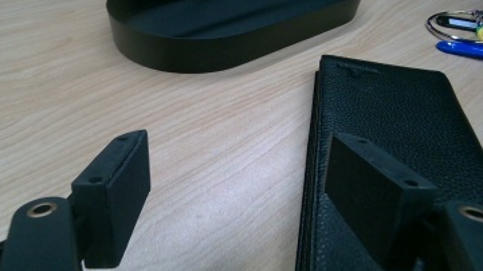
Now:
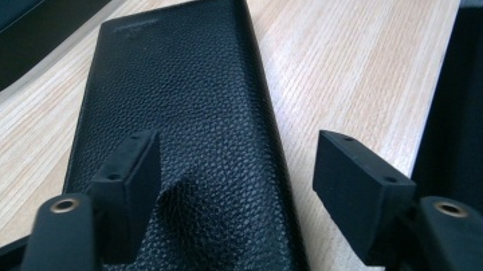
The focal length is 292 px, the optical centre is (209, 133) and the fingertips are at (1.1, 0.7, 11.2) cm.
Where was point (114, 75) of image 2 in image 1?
[342, 97]
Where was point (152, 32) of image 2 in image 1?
[373, 78]
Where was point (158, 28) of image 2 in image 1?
[378, 77]
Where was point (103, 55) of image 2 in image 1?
[329, 79]
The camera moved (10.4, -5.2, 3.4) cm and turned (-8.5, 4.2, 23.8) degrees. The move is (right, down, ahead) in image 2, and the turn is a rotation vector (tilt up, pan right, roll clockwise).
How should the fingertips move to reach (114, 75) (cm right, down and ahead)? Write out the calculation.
Same point in image 1: (342, 97)
Lens distortion: small
Without the rotation = (342, 97) rotated by (8.5, -4.2, -23.8) degrees = (288, 7)
Parallax in x = 288 − 114 = 174 px
Pixels from centre = 288 − 209 = 79 px
Depth = (focal length × move right − pixels from centre × move ahead) / parallax = (292 × 10.4 − 79 × 3.4) / 174 = (3036.8 − 268.6) / 174 = 2768.2 / 174 = 15.9 cm
Right of the camera = (x − centre x) × depth / focal length = (114 − 209) × 15.9 / 292 = -5.2 cm
Down from the camera = (y − centre y) × depth / focal length = (75 − 133) × 15.9 / 292 = -3.2 cm
Offset = (right, down, depth) − fingertips = (-5.2, -3.2, 15.9) − (1.1, 0.7, 11.2) = (-6.3, -3.9, 4.7) cm
Between the fingers? no
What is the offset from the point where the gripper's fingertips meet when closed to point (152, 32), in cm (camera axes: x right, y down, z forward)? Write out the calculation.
Same point in image 1: (373, 78)
Lens distortion: small
Without the rotation = (373, 78) rotated by (8.5, -4.2, -23.8) degrees = (309, -24)
Parallax in x = 309 − 152 = 157 px
Pixels from centre = 309 − 209 = 100 px
Depth = (focal length × move right − pixels from centre × move ahead) / parallax = (292 × 10.4 − 100 × 3.4) / 157 = (3036.8 − 340) / 157 = 2696.8 / 157 = 17.2 cm
Right of the camera = (x − centre x) × depth / focal length = (152 − 209) × 17.2 / 292 = -3.4 cm
Down from the camera = (y − centre y) × depth / focal length = (32 − 133) × 17.2 / 292 = -5.9 cm
Offset = (right, down, depth) − fingertips = (-3.4, -5.9, 17.2) − (1.1, 0.7, 11.2) = (-4.5, -6.6, 6.0) cm
Between the fingers? no
